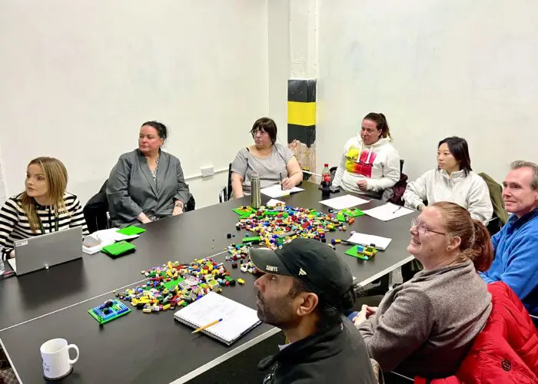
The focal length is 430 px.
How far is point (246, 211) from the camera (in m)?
3.014
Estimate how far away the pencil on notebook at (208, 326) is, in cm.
165.9
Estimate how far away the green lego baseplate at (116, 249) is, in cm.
236.3
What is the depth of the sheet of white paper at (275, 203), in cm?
314.1
